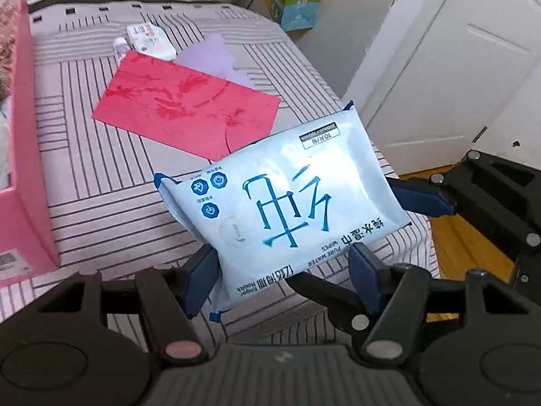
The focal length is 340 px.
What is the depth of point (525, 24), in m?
0.860
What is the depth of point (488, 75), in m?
1.024
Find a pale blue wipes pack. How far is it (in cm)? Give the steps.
Position in the image: (285, 204)
Edges: (201, 242), (380, 169)
Apparent size = sqrt((380 - 201)^2 + (242 - 169)^2) = 193 px
Actual size: about 10.0 cm
Distance = focal length * actual size / apparent size = 340 * 10.0 / 193 = 17.6 cm
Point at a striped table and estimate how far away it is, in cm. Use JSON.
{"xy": [104, 181], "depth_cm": 26.9}
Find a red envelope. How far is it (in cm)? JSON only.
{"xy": [186, 103], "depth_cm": 33.3}
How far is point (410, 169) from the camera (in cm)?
140.3
